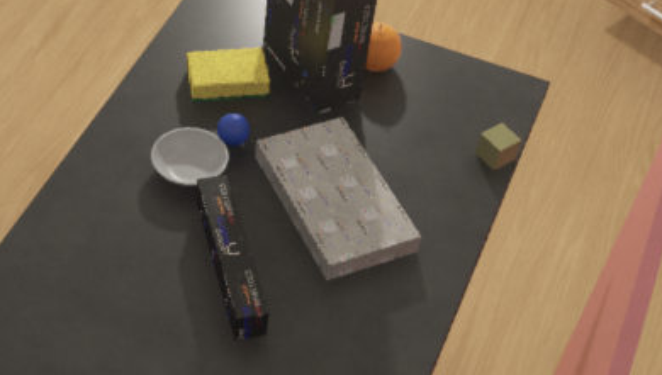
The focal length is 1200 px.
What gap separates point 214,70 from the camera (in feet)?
5.156

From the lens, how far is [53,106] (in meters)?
2.661

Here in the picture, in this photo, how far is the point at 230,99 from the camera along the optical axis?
5.182ft

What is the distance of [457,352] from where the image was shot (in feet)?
7.666

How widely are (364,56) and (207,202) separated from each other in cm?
29.9

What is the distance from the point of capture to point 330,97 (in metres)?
1.569

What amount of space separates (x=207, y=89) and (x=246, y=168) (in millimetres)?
129

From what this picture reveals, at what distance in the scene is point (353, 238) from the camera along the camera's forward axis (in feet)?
4.620

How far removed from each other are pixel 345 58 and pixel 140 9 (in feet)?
4.875

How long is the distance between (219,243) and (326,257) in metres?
0.125

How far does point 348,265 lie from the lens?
1.397 meters

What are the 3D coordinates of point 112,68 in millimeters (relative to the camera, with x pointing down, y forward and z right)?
(-276, 2761, -505)

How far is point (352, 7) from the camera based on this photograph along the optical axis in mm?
1466

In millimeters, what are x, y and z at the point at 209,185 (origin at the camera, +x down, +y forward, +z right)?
(-2, 1419, -144)

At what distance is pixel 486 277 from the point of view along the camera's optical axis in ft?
8.096

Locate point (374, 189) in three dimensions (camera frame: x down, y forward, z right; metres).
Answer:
(0.002, 1.463, 0.052)
